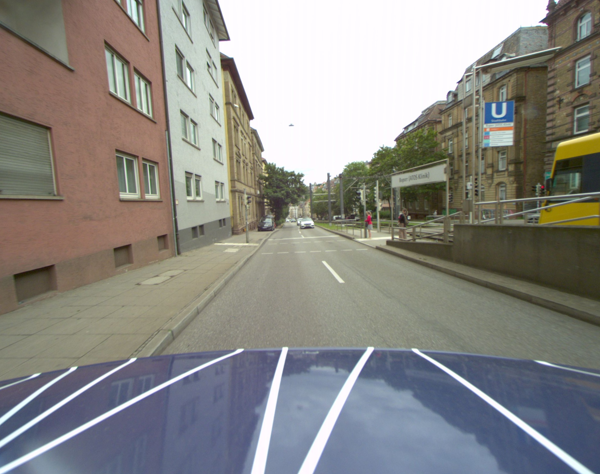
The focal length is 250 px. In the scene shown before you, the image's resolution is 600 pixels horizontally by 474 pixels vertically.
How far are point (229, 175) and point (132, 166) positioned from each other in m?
15.3

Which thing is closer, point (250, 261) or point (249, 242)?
point (250, 261)

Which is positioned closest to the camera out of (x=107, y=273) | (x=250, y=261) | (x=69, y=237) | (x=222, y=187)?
(x=69, y=237)

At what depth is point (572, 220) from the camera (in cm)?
716

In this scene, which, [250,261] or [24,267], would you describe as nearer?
[24,267]

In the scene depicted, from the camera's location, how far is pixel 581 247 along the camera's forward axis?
13.4 ft

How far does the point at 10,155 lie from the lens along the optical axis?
12.6ft

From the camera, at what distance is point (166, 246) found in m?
9.09

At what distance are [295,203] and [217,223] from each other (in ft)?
90.8

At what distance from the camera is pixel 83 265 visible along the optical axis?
5.25 metres

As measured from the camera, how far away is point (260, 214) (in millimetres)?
42207

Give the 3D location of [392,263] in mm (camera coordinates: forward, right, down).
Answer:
(9095, 3164, 883)

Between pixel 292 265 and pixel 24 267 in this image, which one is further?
pixel 292 265

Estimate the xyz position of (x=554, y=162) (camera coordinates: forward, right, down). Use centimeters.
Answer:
(748, 718, -214)

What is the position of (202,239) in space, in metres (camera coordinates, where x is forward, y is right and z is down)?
(12.94, -5.12, 0.11)

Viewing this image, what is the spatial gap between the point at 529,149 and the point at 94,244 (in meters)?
36.6

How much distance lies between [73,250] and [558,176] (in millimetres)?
12531

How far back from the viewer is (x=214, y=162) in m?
15.8

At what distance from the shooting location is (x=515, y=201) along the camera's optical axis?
91.3ft

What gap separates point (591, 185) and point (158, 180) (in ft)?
40.5

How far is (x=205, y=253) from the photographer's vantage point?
1132 centimetres

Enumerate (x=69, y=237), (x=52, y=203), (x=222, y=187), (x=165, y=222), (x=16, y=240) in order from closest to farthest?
(x=16, y=240)
(x=52, y=203)
(x=69, y=237)
(x=165, y=222)
(x=222, y=187)

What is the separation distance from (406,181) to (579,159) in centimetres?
432
